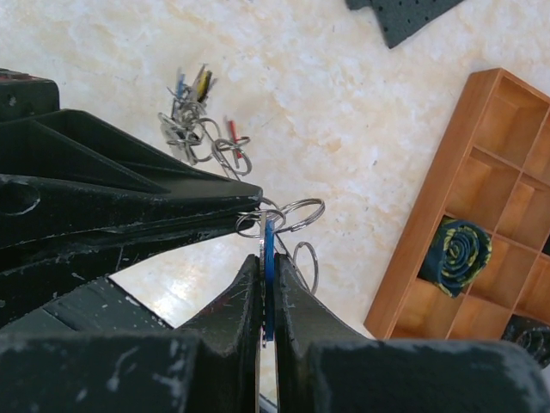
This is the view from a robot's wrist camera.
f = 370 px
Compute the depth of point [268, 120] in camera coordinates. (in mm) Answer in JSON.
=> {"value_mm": 404}
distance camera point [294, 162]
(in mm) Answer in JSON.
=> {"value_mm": 421}
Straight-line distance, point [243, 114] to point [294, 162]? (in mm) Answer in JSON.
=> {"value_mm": 77}
